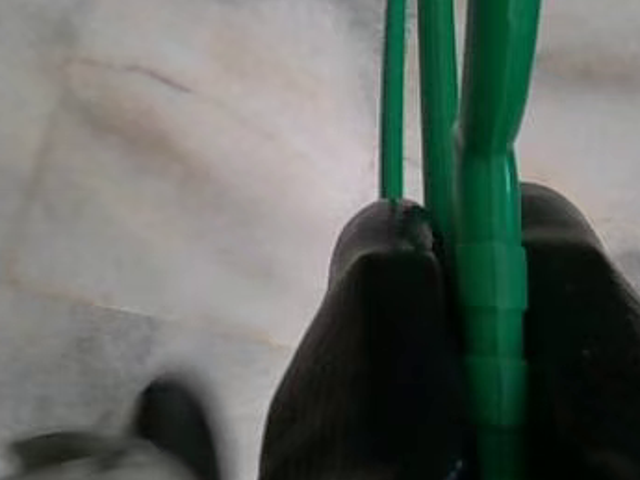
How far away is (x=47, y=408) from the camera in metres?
0.627

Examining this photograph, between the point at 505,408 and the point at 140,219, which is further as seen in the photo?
the point at 140,219

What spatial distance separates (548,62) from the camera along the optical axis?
0.697 m

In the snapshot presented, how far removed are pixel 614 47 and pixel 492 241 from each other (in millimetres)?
719

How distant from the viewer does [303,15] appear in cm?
66.2

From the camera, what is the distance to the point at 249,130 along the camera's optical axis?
65.3 cm

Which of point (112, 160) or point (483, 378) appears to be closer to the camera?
point (483, 378)

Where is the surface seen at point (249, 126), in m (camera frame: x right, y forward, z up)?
(-0.061, 0.653, 0.099)

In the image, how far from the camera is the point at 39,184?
63.0 centimetres

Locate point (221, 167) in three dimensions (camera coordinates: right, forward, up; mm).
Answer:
(-85, 649, 63)

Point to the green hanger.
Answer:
[486,49]

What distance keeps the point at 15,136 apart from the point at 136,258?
14.3 cm

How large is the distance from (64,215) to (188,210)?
4.05 inches

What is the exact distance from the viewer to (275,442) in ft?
0.209

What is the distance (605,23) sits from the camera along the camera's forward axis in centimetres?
70.6

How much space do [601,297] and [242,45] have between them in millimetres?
623

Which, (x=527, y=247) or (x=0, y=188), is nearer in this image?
(x=527, y=247)

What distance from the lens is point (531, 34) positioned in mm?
61
